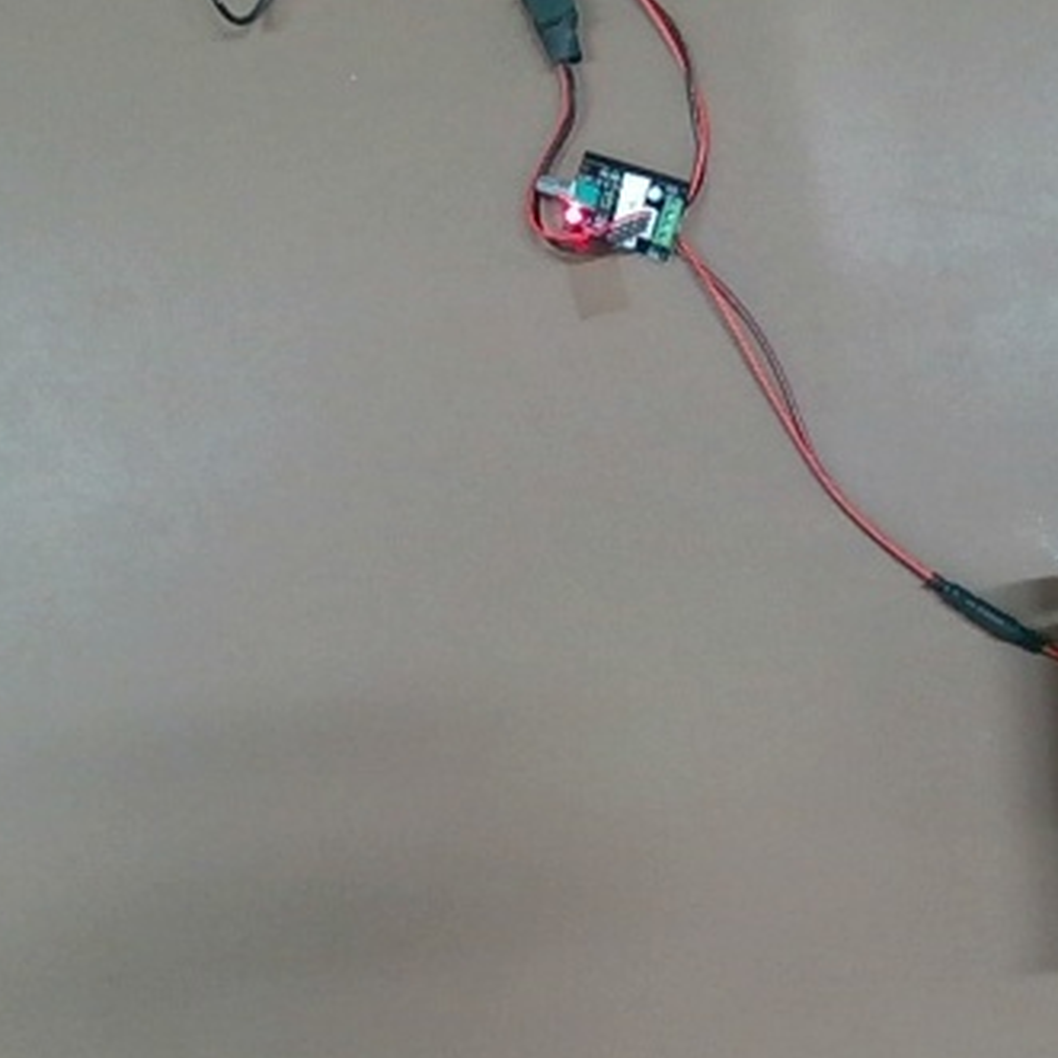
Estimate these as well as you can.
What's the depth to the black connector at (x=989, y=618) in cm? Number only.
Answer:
56.5
